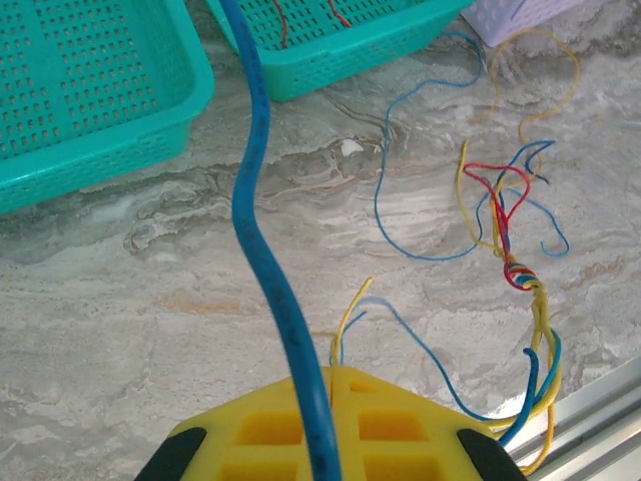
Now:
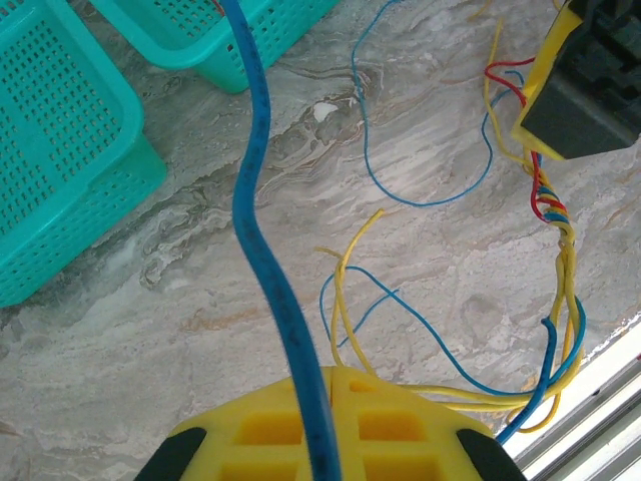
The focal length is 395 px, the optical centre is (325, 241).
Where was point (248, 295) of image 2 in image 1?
[234, 289]
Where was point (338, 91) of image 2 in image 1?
[367, 136]
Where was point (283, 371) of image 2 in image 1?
[249, 371]
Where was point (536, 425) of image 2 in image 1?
hidden
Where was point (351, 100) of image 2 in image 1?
[376, 148]
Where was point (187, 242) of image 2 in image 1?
[187, 220]
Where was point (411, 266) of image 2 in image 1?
[390, 307]
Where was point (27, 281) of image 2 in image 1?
[0, 203]
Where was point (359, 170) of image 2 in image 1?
[367, 210]
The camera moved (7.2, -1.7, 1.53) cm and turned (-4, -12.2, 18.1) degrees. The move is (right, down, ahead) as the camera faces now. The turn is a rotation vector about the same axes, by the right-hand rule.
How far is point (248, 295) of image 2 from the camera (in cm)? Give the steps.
In image 1: (234, 289)
Lens distortion: small
Corrected for the turn = (234, 289) rotated by (4, 12.2, -18.1) degrees = (333, 273)
Disparity in x = 333 - 248 = 85 px
Pixels from centre = 333 - 325 = 8 px
Depth = (focal length * move right - pixels from centre * move ahead) / disparity = (395 * 7.2 - 8 * 1.53) / 85 = (2844 - 12.24) / 85 = 2831.76 / 85 = 33.3 cm
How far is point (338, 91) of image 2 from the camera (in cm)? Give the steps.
In image 1: (367, 136)
Lens distortion: small
Corrected for the turn = (367, 136) rotated by (4, 12.2, -18.1) degrees = (414, 80)
Disparity in x = 414 - 338 = 76 px
Pixels from centre = 414 - 325 = 89 px
Depth = (focal length * move right - pixels from centre * move ahead) / disparity = (395 * 7.2 - 89 * 1.53) / 76 = (2844 - 136.17) / 76 = 2707.83 / 76 = 35.6 cm
